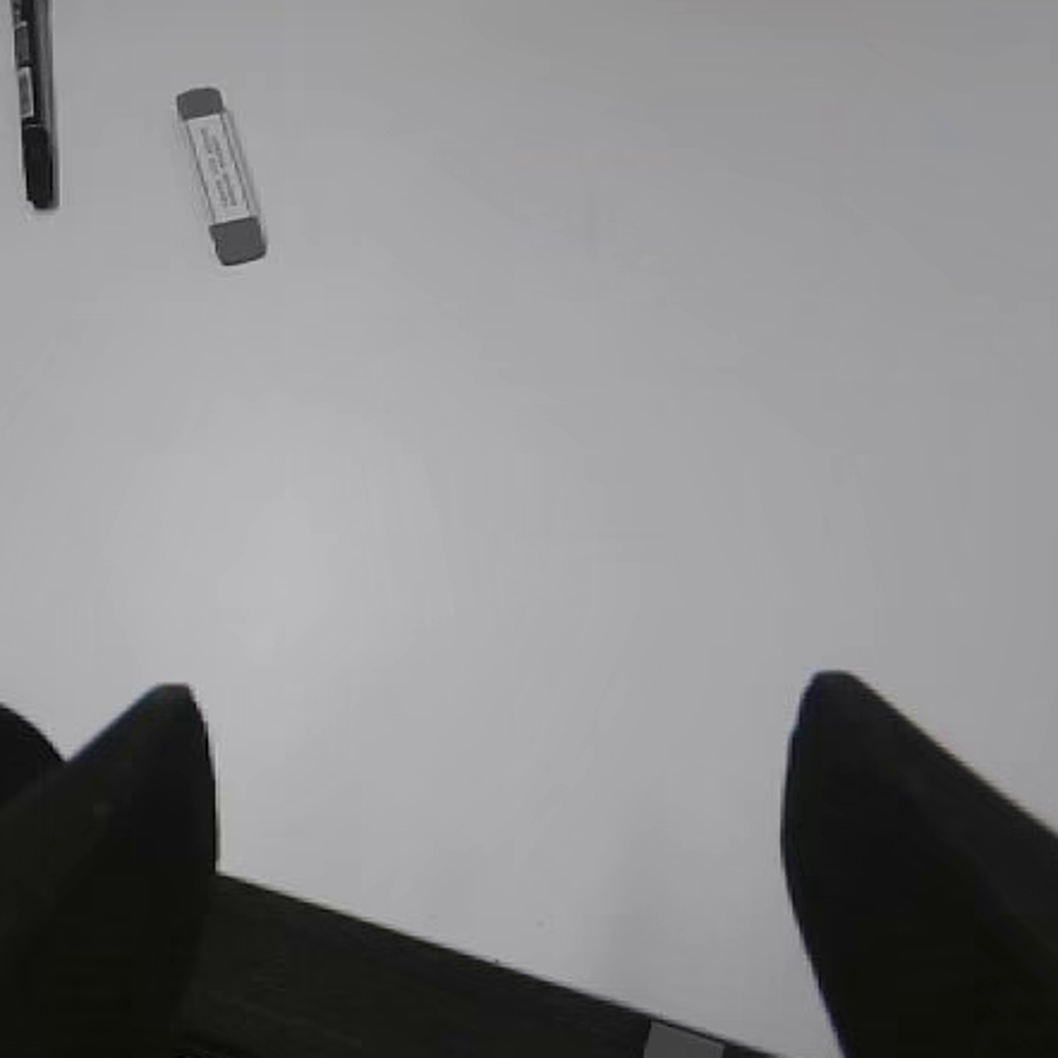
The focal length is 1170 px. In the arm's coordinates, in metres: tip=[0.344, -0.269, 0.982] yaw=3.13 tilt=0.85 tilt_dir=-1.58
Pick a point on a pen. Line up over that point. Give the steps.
Pen: at (32, 89)
Going straight down, the gripper lands at: (494, 939)
Gap right in the picture ≈ -0.153 m
Gap up in the picture ≈ 0.271 m
Picture right, in the arm's axes = (cos(yaw), sin(yaw)) = (cos(3.13), sin(3.13)) = (-1.000, 0.012)
Picture up, in the arm's axes = (-sin(yaw), cos(yaw)) = (-0.012, -1.000)
Move = gap right * picture right + gap up * picture up = -0.153 * (-1.000, 0.012) + 0.271 * (-0.012, -1.000) = (0.150, -0.273) m
New position = tip + move = (0.344, -0.269) + (0.150, -0.273) = (0.494, -0.542) m
Length of the move = sqrt(0.150^2 + (-0.273)^2) = 0.311 m
Lined up to begin with (within 0.02 m)? 0.311 >= 0.02, so no
